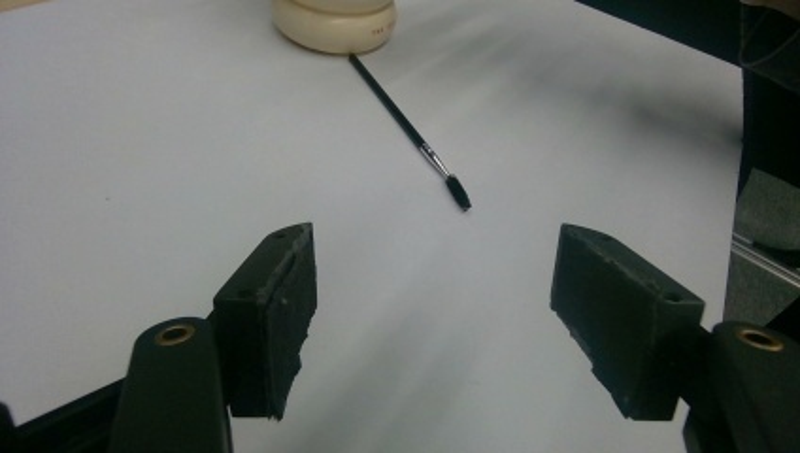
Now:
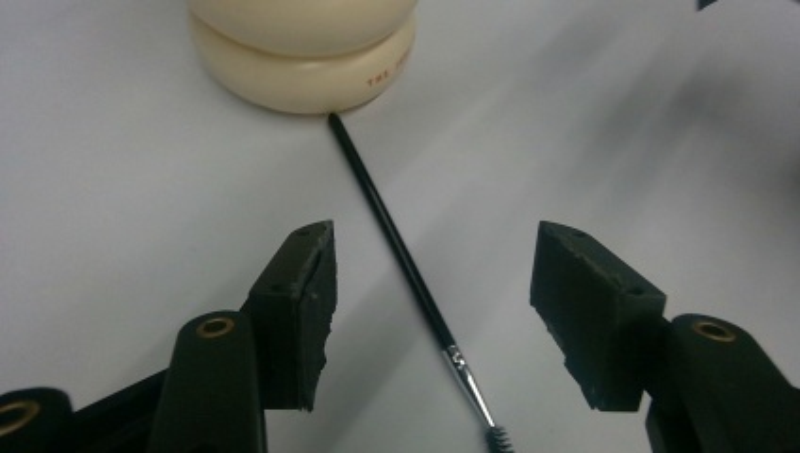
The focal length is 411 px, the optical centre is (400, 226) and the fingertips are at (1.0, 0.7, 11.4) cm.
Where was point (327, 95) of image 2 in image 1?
[350, 38]
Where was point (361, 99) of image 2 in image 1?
[370, 45]
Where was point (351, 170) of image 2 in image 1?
[376, 95]
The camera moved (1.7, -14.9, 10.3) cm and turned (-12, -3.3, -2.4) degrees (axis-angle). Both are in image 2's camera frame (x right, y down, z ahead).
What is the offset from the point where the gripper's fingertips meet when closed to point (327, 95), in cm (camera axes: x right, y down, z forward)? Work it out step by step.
In image 1: (350, 38)
Lens distortion: small
With the camera's turn undone = (350, 38) rotated by (12, 3.3, 2.4) degrees = (380, -79)
Shift in y = -79 − 95 = -174 px
Pixels from centre = -79 − 226 = -305 px
Depth = (focal length × move down − pixels from centre × move ahead) ÷ shift = (411 × (-14.9) − (-305) × 10.3) ÷ (-174) = (-6123.9 − (-3141.5)) ÷ (-174) = -2982.4 ÷ (-174) = 17.1 cm
Right of the camera = (x − centre x) × depth ÷ focal length = (327 − 400) × 17.1 ÷ 411 = -3.0 cm
Down from the camera = (y − centre y) × depth ÷ focal length = (95 − 226) × 17.1 ÷ 411 = -5.5 cm
From the fingertips = (right, down, depth) − fingertips = (-3.0, -5.5, 17.1) − (1.0, 0.7, 11.4) = (-4.0, -6.2, 5.7) cm
Between the fingers? no
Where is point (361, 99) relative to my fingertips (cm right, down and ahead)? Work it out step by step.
In image 1: (370, 45)
Lens distortion: small
With the camera's turn undone = (370, 45) rotated by (12, 3.3, 2.4) degrees = (402, -70)
Shift in y = -70 − 99 = -169 px
Pixels from centre = -70 − 226 = -296 px
Depth = (focal length × move down − pixels from centre × move ahead) ÷ shift = (411 × (-14.9) − (-296) × 10.3) ÷ (-169) = (-6123.9 − (-3048.8)) ÷ (-169) = -3075.1 ÷ (-169) = 18.2 cm
Right of the camera = (x − centre x) × depth ÷ focal length = (361 − 400) × 18.2 ÷ 411 = -1.7 cm
Down from the camera = (y − centre y) × depth ÷ focal length = (99 − 226) × 18.2 ÷ 411 = -5.6 cm
From the fingertips = (right, down, depth) − fingertips = (-1.7, -5.6, 18.2) − (1.0, 0.7, 11.4) = (-2.7, -6.3, 6.8) cm
Between the fingers? no
